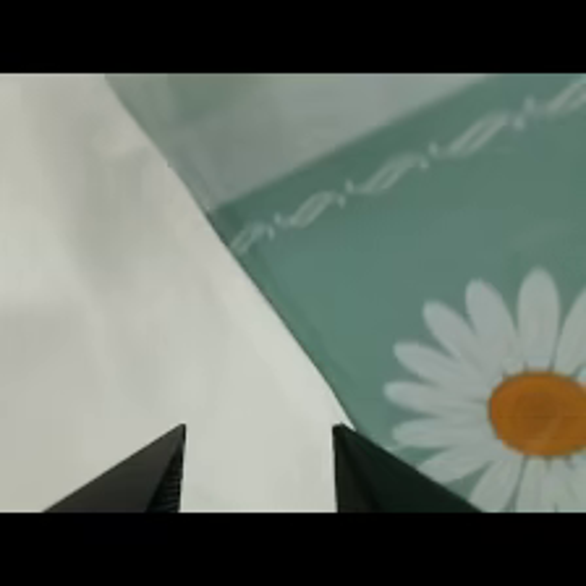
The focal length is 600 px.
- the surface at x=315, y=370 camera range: 11.1 in
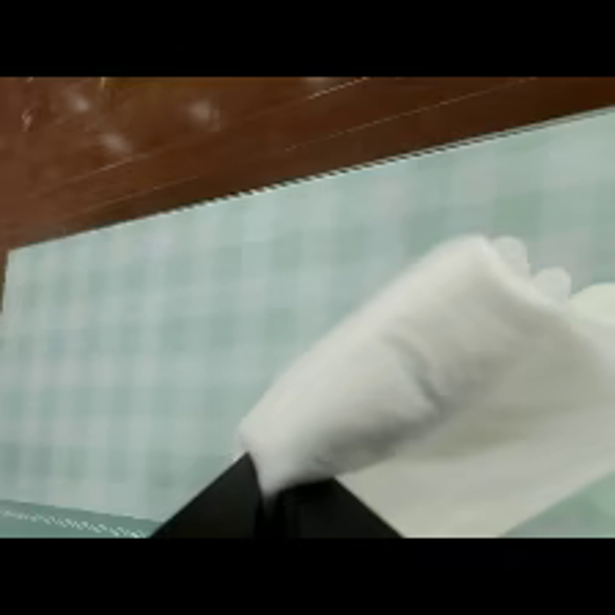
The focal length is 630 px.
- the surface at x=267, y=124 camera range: 28.2 in
